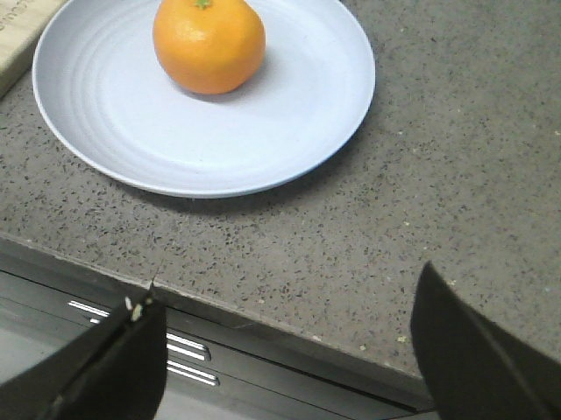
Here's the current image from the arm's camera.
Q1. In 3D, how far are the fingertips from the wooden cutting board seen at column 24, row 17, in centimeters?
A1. 32.6

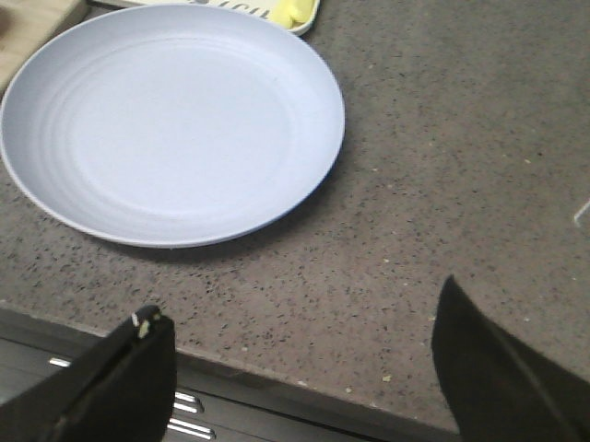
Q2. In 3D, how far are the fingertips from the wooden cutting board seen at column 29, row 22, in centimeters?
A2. 37.5

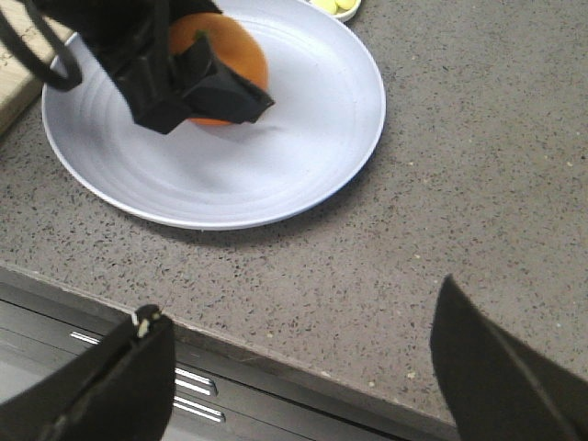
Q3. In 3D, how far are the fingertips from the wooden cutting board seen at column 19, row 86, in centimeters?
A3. 29.9

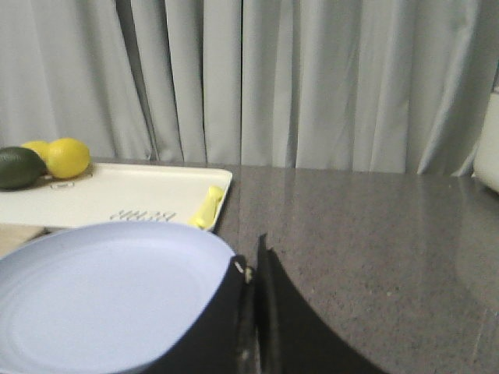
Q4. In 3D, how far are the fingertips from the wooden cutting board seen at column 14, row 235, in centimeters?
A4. 41.0

